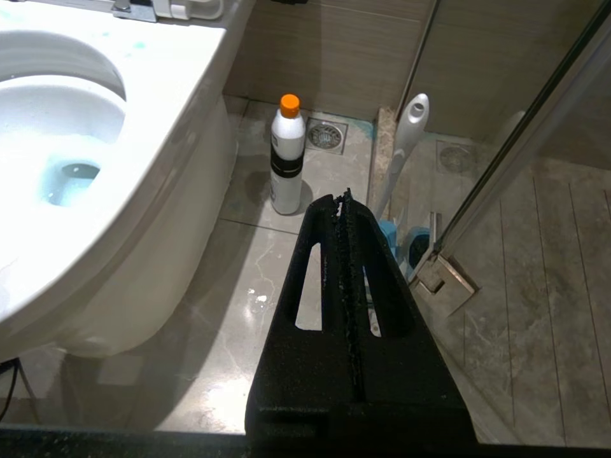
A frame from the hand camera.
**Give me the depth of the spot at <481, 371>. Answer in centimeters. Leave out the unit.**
68.3

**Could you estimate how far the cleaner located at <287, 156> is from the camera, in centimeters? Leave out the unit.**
69.6

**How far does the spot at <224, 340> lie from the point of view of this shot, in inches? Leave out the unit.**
27.8

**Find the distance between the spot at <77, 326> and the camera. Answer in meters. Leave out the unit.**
0.531

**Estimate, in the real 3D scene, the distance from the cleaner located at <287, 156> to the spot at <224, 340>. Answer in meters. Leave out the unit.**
0.333

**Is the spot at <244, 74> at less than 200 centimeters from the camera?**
yes

